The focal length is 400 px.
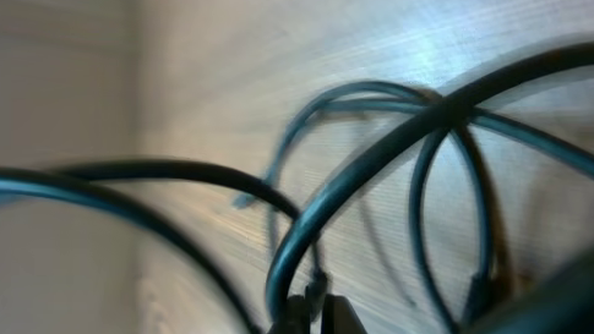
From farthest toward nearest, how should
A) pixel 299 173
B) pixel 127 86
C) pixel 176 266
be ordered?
pixel 127 86, pixel 176 266, pixel 299 173

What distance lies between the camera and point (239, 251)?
1.247 feet

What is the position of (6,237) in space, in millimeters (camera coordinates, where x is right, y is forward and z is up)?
(-519, 738, -128)

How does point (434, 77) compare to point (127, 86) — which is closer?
point (434, 77)

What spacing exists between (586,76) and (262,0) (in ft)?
0.83

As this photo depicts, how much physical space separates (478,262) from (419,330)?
0.05 metres

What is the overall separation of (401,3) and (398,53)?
0.02 meters

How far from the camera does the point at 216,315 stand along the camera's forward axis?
44.2 cm

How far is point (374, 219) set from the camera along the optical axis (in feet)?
0.70

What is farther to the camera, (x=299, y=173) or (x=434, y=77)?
(x=299, y=173)

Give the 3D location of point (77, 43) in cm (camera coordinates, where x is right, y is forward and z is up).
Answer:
(-41.5, 77.6, 23.5)

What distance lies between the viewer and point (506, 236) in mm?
149

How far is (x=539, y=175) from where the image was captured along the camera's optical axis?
0.452 feet

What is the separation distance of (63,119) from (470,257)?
2.654ft

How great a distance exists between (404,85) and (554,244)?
0.10 metres

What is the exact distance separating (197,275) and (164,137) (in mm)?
226

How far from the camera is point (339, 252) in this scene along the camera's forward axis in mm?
243

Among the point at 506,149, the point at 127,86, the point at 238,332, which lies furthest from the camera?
the point at 127,86

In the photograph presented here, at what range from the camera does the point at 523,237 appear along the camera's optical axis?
0.14 meters

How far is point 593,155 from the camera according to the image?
0.12m

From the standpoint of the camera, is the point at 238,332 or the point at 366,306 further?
the point at 238,332

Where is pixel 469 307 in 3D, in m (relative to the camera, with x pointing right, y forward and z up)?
(0.071, 0.159, -0.058)

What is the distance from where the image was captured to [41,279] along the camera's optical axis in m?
0.77
